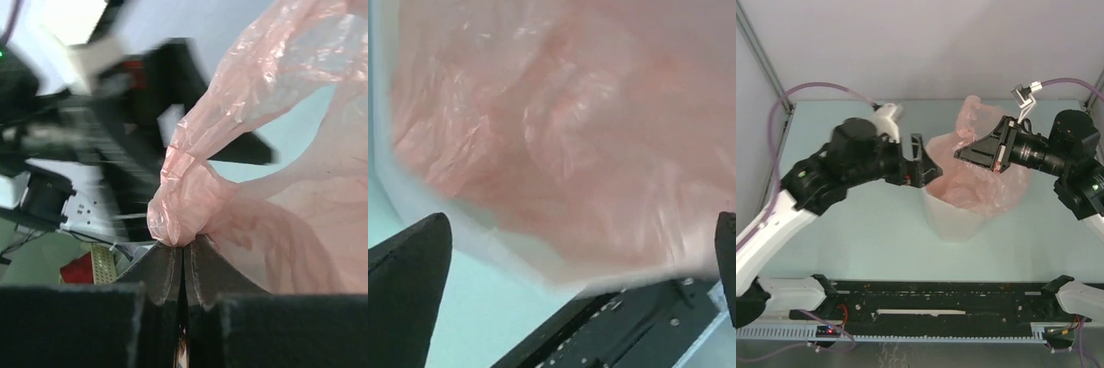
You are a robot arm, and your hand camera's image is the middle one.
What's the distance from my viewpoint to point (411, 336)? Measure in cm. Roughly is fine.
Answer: 12 centimetres
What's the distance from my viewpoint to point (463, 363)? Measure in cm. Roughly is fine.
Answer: 47 centimetres
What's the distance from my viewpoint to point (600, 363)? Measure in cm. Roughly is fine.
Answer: 52 centimetres
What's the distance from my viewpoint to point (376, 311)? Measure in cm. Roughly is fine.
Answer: 10 centimetres
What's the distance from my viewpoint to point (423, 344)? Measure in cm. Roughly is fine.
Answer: 13 centimetres
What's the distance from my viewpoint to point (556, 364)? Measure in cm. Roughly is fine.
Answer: 50 centimetres
